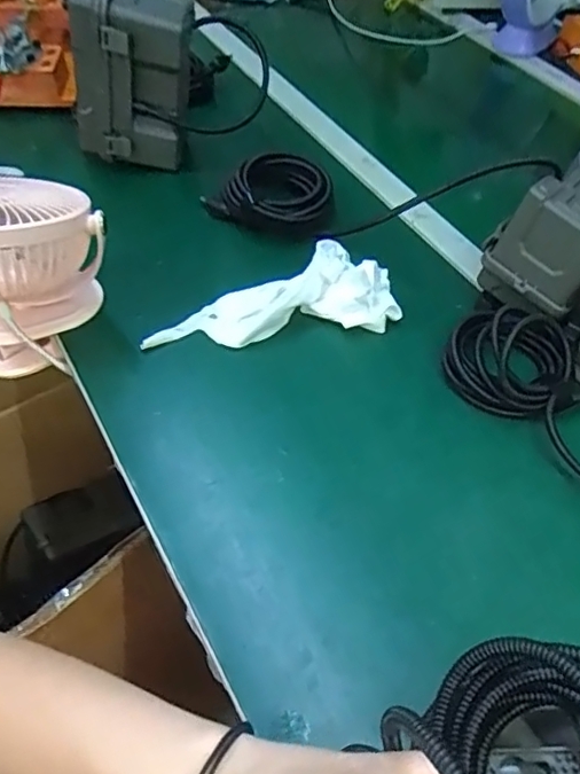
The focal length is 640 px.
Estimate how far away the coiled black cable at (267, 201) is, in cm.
69.7
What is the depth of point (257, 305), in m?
0.579
